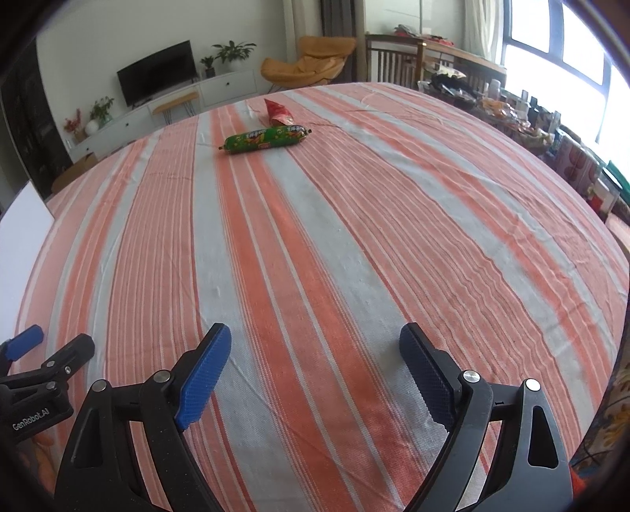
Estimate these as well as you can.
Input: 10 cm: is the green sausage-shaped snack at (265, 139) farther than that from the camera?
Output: yes
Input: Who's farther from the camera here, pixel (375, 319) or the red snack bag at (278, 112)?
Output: the red snack bag at (278, 112)
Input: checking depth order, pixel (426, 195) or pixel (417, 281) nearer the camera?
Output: pixel (417, 281)
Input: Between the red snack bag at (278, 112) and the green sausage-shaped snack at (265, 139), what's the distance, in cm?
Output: 6.5 cm
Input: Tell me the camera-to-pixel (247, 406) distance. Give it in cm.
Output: 10.1 cm
